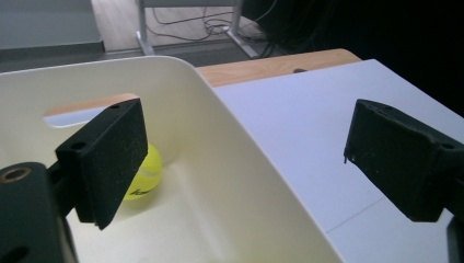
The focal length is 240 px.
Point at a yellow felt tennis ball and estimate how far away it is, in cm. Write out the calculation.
Location: (147, 178)
Opposite edges: (138, 197), (158, 152)
Size in pixels = √((158 - 138)² + (197 - 152)²) = 49 px
True size ≈ 4.9 cm
Depth = focal length × true size / size in pixels = 240 × 4.9 / 49 = 24.0 cm
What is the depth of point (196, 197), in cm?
27.5
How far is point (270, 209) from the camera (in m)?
0.172
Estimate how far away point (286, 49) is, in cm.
203.5
